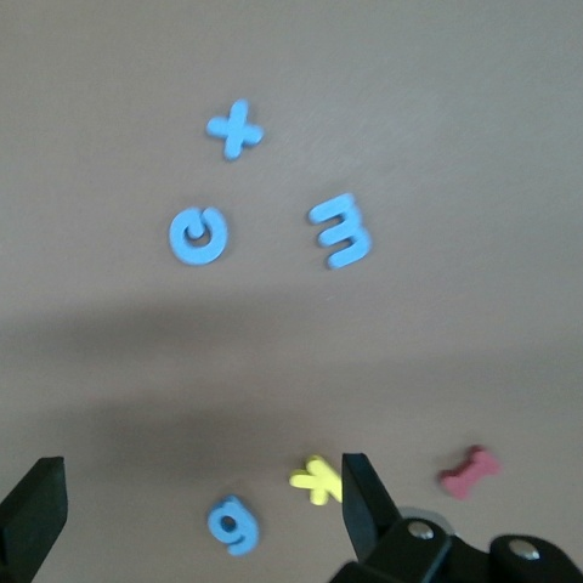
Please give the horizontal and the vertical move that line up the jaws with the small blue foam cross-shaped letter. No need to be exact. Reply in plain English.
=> 9 mm right and 138 mm up.
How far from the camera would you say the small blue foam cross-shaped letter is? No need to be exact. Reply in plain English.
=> 254 mm from the camera.
